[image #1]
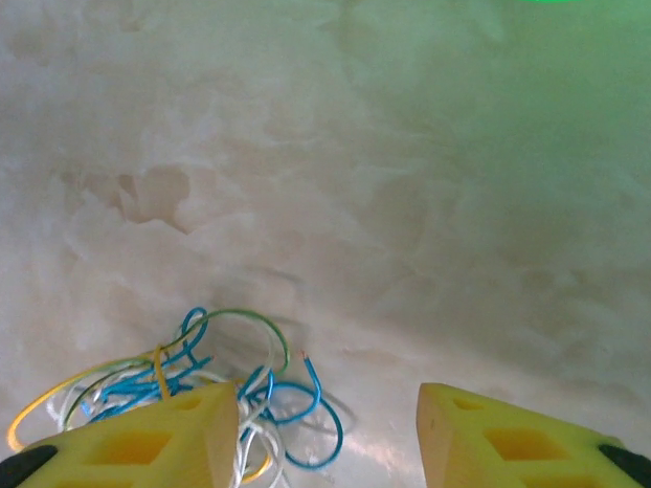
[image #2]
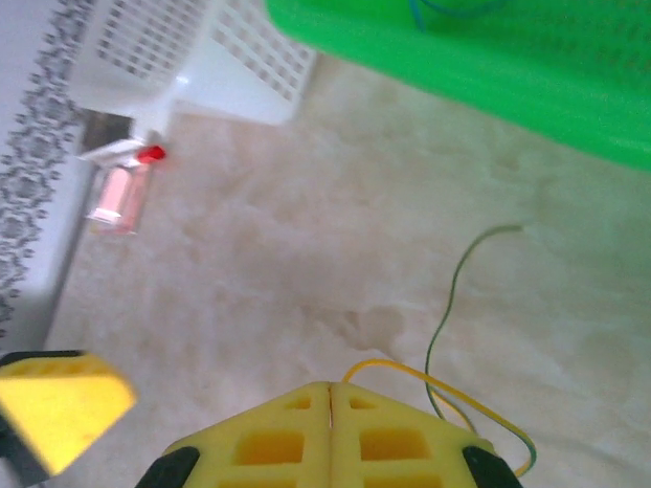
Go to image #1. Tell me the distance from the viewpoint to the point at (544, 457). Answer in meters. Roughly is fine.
0.07 m

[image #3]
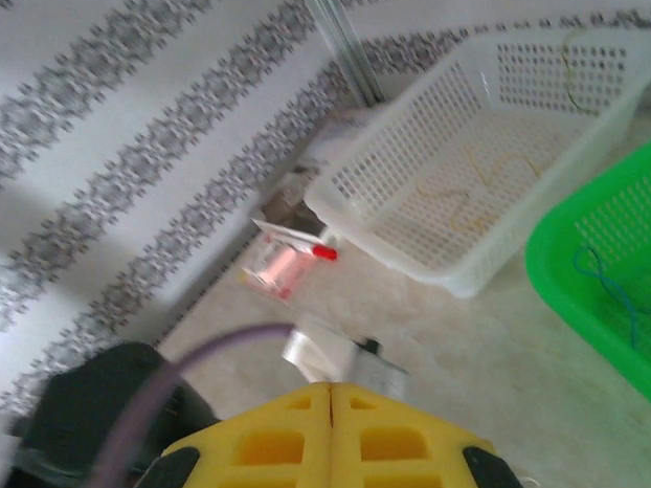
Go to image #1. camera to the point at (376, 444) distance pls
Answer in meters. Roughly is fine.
0.14 m

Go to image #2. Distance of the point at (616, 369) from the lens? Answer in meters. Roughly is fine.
0.15 m

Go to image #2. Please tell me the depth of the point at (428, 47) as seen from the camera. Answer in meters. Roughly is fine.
0.12 m

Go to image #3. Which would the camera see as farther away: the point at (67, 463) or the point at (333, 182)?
The point at (333, 182)

